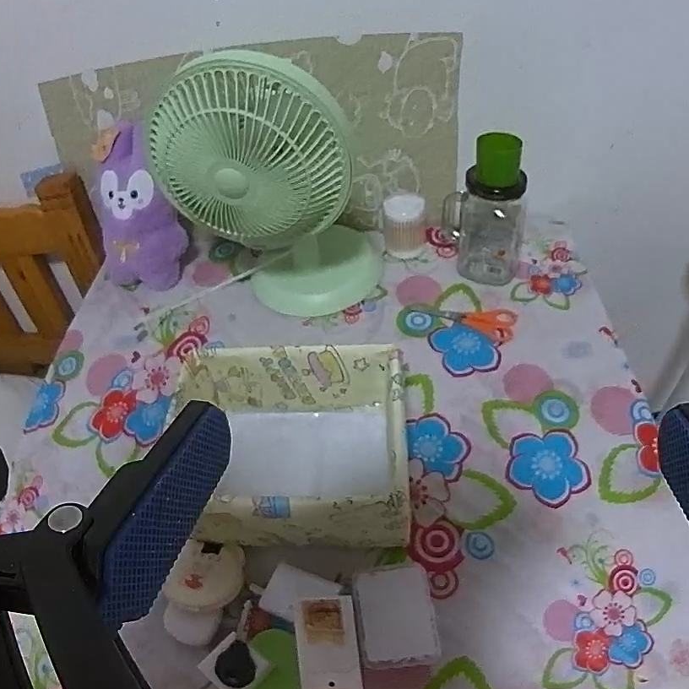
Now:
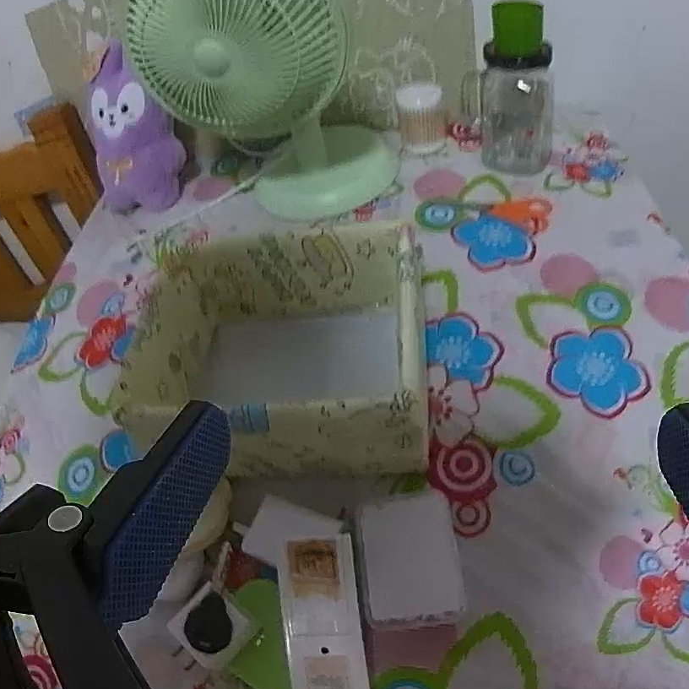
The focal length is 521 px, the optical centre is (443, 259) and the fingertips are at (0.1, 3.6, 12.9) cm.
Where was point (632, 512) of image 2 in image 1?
[571, 582]
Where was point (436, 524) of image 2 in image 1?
[416, 589]
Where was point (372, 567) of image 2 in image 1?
[367, 621]
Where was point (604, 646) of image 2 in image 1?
[547, 684]
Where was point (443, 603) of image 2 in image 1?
[422, 648]
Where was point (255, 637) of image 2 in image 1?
[270, 674]
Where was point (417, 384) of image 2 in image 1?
[404, 483]
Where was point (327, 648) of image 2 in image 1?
[333, 682]
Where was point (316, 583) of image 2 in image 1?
[325, 633]
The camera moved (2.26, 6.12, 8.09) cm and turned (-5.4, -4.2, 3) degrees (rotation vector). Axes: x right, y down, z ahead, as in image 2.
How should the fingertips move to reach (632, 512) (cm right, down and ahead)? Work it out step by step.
Same point in image 1: (571, 582)
Lens distortion: too large to triangulate
Depth ≈ 30.1 cm
Right of the camera ≈ 12.6 cm
Down from the camera ≈ 16.9 cm
Offset = (right, down, depth) − fingertips = (12.6, 16.9, 30.1) − (0.1, 3.6, 12.9) = (12.5, 13.3, 17.2) cm
Would the fingertips close on that exact spot? no
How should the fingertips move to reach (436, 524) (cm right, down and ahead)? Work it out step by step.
Same point in image 1: (416, 589)
Lens distortion: large, but it mostly cancels out here
Without the rotation = (416, 589) rotated by (5.4, 4.2, -3) degrees = (470, 524)
Parallax in x = 470 − 436 = 34 px
Pixels from centre = 470 − 443 = 27 px
Depth = (focal length × move right − pixels from centre × move ahead) ÷ parallax = (521 × 2.26 − 27 × 8.09) ÷ 34 = (1177.46 − 218.43) ÷ 34 = 959.03 ÷ 34 = 28.2 cm
Right of the camera ≈ -0.4 cm
Down from the camera ≈ 15.8 cm
Offset = (right, down, depth) − fingertips = (-0.4, 15.8, 28.2) − (0.1, 3.6, 12.9) = (-0.5, 12.2, 15.3) cm
Would the fingertips close on that exact spot? no
